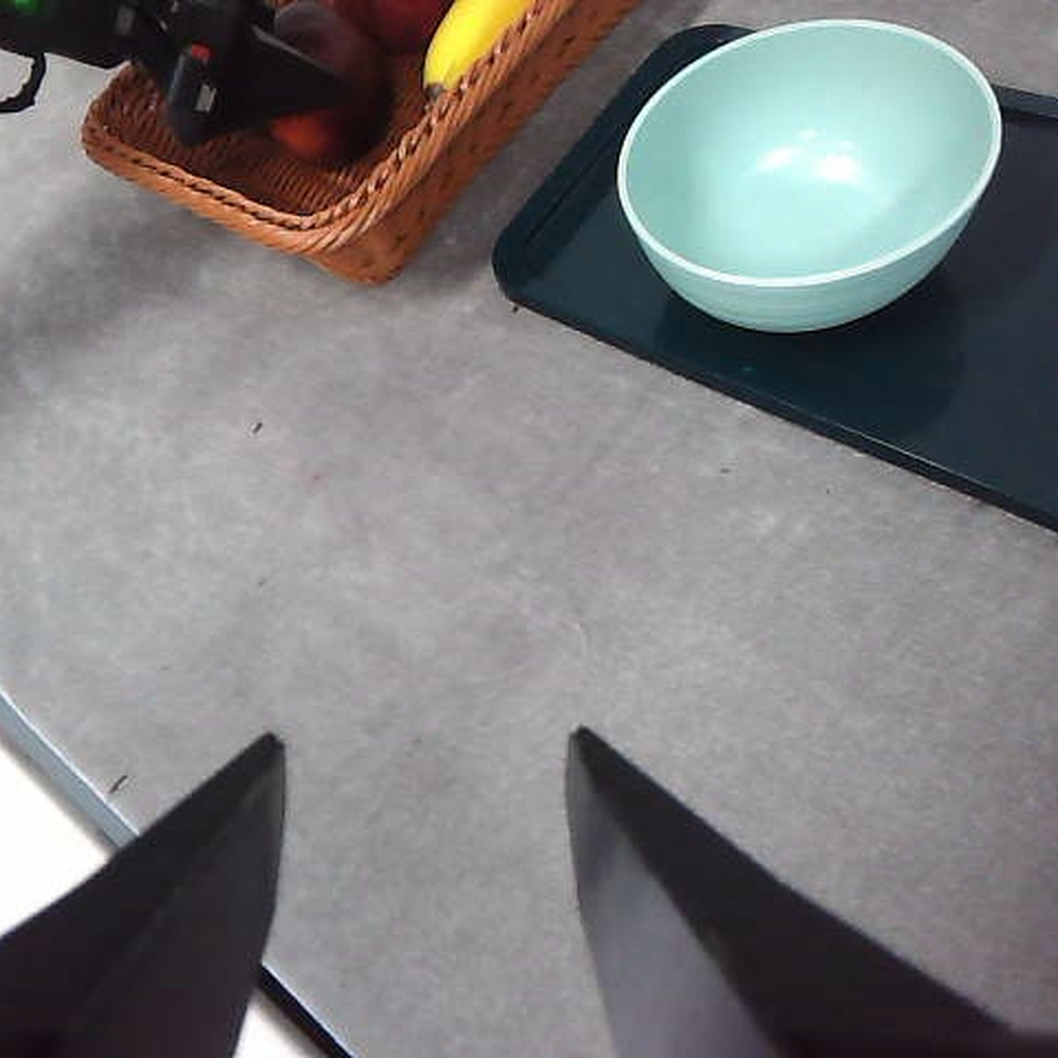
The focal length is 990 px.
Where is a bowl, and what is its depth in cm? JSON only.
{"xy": [803, 175], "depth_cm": 38.7}
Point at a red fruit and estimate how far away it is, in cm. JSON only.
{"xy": [338, 133], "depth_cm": 46.3}
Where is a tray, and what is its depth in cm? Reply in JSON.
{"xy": [973, 384], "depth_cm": 33.5}
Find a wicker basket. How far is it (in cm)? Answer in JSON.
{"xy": [362, 219], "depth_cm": 39.0}
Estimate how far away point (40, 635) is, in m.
0.418
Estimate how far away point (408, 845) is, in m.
0.326
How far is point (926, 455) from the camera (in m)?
0.323
